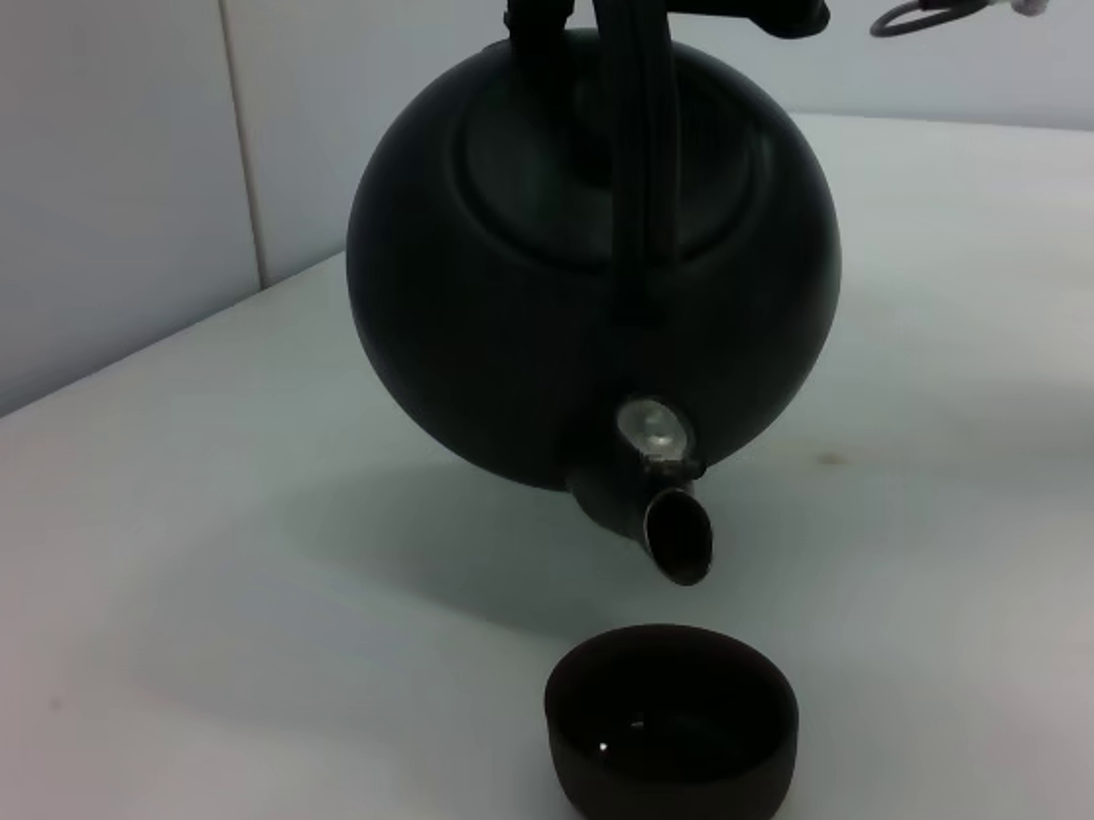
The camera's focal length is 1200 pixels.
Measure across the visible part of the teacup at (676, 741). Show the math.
Physical size: about 4.8 cm
Edge pixels: (549, 741), (795, 741)
Size in the image = 795 - 549 = 246 px
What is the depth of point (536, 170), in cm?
26.0
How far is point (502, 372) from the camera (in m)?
0.262
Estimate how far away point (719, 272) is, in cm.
25.4
